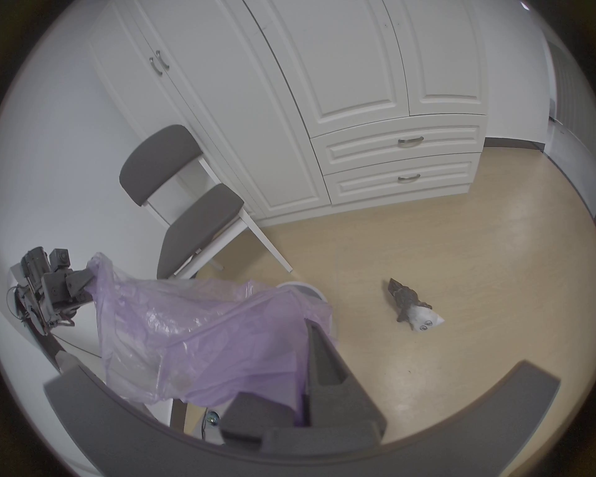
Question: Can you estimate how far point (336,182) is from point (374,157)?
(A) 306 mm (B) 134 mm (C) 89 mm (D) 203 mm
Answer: D

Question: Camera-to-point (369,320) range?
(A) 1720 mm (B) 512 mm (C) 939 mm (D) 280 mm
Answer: B

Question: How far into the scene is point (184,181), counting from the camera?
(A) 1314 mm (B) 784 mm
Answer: B

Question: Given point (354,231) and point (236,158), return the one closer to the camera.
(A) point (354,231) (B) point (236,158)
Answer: B

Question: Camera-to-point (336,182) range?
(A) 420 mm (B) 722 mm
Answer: B

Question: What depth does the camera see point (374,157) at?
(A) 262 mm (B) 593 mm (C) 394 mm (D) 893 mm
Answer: B

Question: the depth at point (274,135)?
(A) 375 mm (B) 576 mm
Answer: B

